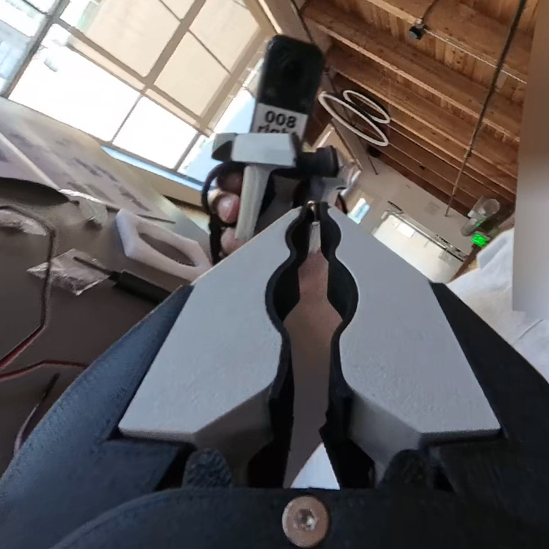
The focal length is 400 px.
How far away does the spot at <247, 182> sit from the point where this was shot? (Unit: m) The spot at <247, 182> sits about 0.206 meters away.
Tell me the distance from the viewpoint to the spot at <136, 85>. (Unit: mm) The spot at <136, 85> sits about 4434 millimeters away.
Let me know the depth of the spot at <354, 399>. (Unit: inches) I'd say 2.8 inches.
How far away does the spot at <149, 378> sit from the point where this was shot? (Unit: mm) Roughly 78 millimeters from the viewpoint.
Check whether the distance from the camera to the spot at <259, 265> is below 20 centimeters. yes
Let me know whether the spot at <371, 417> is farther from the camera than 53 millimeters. yes
